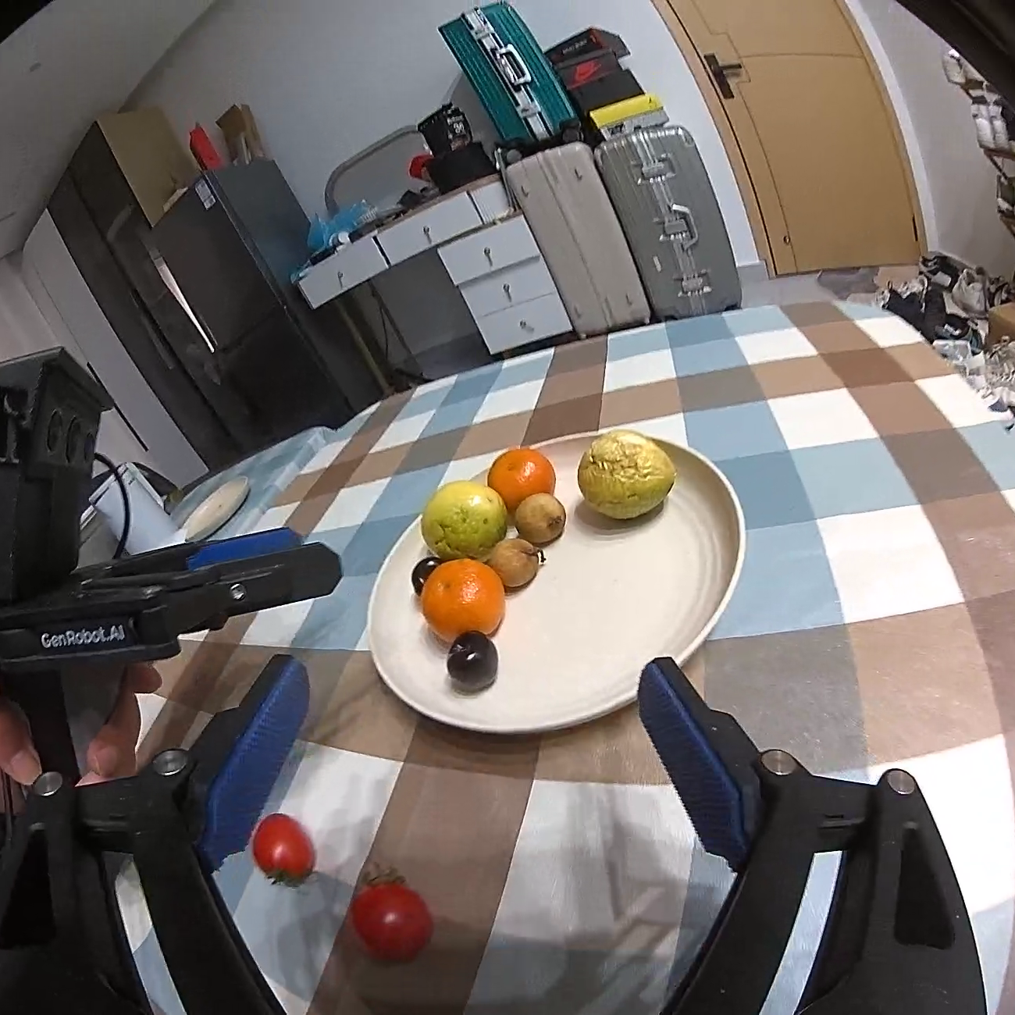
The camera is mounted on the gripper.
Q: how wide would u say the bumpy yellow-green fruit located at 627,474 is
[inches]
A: 2.1
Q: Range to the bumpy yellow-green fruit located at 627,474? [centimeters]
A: 26.4
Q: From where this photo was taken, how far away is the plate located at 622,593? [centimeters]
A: 25.7
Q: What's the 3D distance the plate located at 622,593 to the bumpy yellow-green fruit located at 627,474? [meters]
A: 0.068
